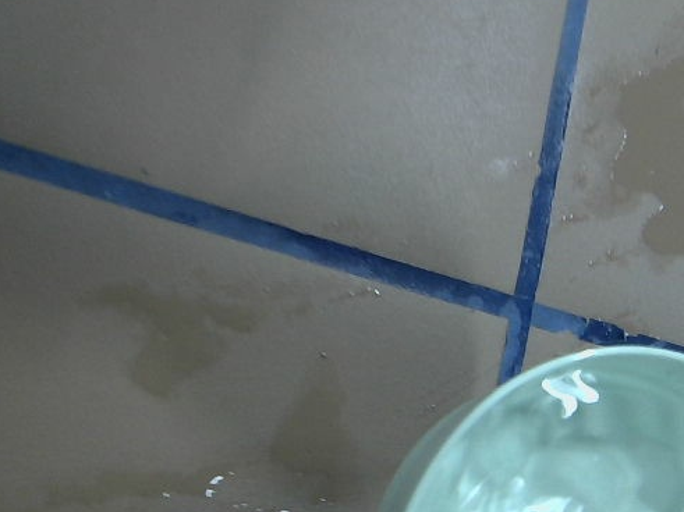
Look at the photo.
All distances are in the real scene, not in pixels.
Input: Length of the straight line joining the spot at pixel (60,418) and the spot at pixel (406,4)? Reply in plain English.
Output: ~20.3 cm
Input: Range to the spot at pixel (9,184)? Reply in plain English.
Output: The depth is 21.5 cm.
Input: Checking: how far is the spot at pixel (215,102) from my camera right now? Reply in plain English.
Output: Roughly 23.7 cm.
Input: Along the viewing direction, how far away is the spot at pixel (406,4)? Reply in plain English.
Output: It's about 26.3 cm away.
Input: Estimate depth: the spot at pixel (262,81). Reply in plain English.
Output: 24.3 cm from the camera.
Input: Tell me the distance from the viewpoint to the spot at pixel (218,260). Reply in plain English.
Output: It's roughly 23.3 cm from the lens.
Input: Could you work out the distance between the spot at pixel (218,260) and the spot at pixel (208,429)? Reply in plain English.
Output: Just about 6.0 cm.
